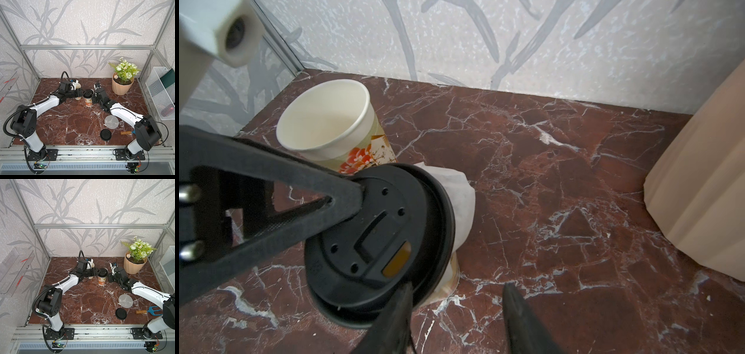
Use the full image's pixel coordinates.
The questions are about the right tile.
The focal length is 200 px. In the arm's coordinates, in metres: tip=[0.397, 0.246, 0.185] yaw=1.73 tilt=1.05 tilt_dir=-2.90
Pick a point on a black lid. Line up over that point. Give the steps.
Black lid: pixel (378, 242)
Spot straight below the gripper: (477, 307)
Gap right in the image ≈ -0.040 m
Gap up in the image ≈ 0.021 m
Image right, in the arm's axes = (cos(yaw), sin(yaw)) = (cos(1.73), sin(1.73)) = (-0.159, 0.987)
Image up, in the arm's axes = (-sin(yaw), cos(yaw)) = (-0.987, -0.159)
Move = gap right × image right + gap up × image up = -0.040 × (-0.159, 0.987) + 0.021 × (-0.987, -0.159) = (-0.014, -0.043) m
Goal = tip + move = (0.397, 0.246) + (-0.014, -0.043) = (0.383, 0.203) m
Length of the move = √((-0.014)² + (-0.043)²) = 0.045 m
Lined up already (within 0.02 m)? 0.045 ≥ 0.02, so no
